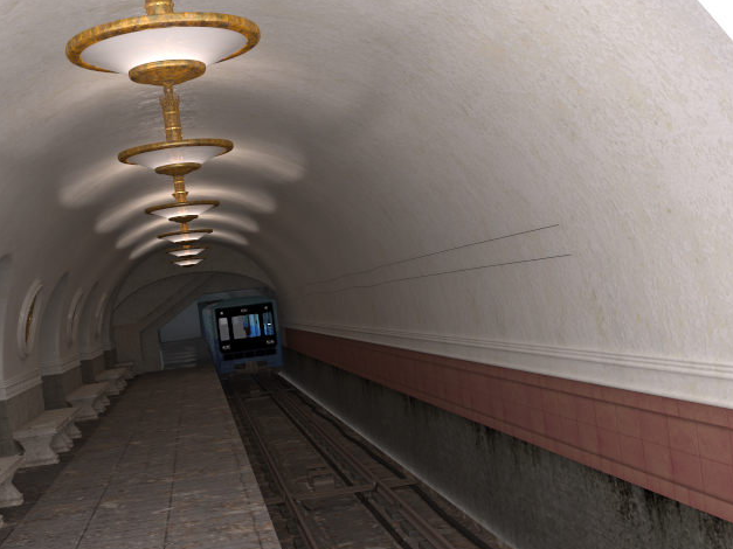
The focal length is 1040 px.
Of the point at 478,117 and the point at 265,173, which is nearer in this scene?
the point at 478,117

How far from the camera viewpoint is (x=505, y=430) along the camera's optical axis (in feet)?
33.8

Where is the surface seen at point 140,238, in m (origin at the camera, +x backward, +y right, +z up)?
(-24.92, -5.48, 0.87)

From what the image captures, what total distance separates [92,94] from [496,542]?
247 inches

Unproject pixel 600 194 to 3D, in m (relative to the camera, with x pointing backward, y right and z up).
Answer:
(-6.76, 1.49, 0.51)

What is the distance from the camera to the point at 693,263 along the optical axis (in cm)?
597

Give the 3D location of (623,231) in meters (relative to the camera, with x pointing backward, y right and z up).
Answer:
(-6.70, 1.62, 0.27)

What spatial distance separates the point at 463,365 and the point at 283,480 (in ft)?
18.2

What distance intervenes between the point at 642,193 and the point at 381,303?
384 inches

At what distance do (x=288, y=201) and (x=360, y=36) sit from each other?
9.61 metres

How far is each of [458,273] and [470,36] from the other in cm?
468

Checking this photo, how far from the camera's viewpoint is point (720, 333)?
5881mm

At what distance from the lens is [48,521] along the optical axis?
9887 millimetres

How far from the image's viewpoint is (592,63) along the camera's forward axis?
18.8 feet

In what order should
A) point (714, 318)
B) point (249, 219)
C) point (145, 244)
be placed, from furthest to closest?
1. point (145, 244)
2. point (249, 219)
3. point (714, 318)

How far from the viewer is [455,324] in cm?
1167

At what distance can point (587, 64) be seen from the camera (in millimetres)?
5776

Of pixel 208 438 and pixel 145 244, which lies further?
pixel 145 244

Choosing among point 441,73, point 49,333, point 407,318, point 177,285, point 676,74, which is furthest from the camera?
point 177,285

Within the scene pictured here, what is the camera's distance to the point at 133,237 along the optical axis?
932 inches

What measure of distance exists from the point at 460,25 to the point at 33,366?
12.1m

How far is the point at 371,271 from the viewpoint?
51.6 ft
